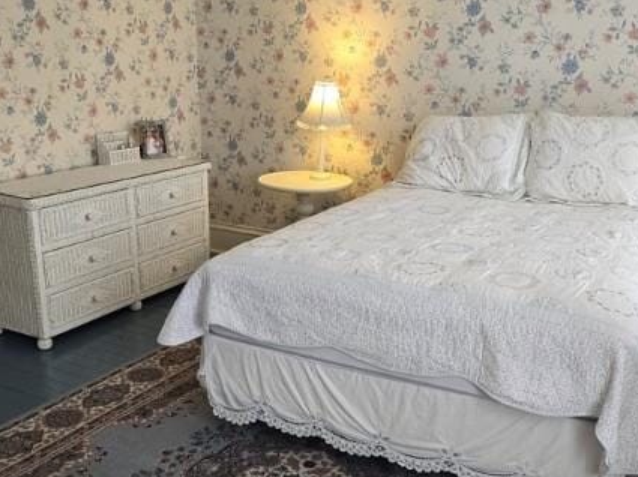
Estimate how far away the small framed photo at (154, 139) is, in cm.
452.7
